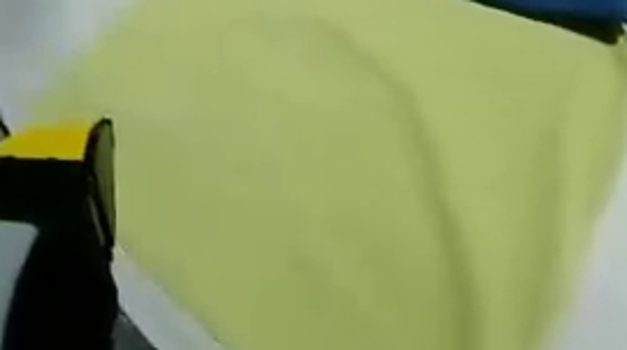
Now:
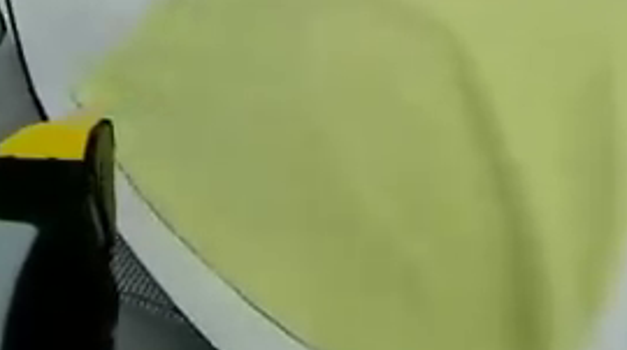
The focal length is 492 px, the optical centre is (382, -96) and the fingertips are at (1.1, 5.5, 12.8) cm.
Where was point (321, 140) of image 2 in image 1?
[271, 177]
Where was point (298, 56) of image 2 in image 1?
[248, 90]
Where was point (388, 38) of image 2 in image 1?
[337, 77]
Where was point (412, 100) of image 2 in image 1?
[359, 144]
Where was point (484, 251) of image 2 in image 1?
[429, 297]
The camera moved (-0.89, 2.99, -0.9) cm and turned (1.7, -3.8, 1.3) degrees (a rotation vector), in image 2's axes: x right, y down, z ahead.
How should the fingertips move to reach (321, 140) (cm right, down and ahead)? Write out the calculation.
In image 1: (271, 177)
Lens distortion: too large to triangulate
Depth ≈ 23.0 cm
Right of the camera ≈ -3.1 cm
Down from the camera ≈ 12.1 cm
From the fingertips = (right, down, depth) − fingertips = (-3.1, 12.1, 23.0) − (1.1, 5.5, 12.8) = (-4.2, 6.6, 10.2) cm
Would closing now pinch that exact spot? no
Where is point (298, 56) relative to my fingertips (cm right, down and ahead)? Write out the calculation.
In image 1: (248, 90)
Lens distortion: too large to triangulate
Depth ≈ 28.0 cm
Right of the camera ≈ -5.0 cm
Down from the camera ≈ 9.1 cm
From the fingertips = (right, down, depth) − fingertips = (-5.0, 9.1, 28.0) − (1.1, 5.5, 12.8) = (-6.1, 3.6, 15.2) cm
Would closing now pinch that exact spot? no
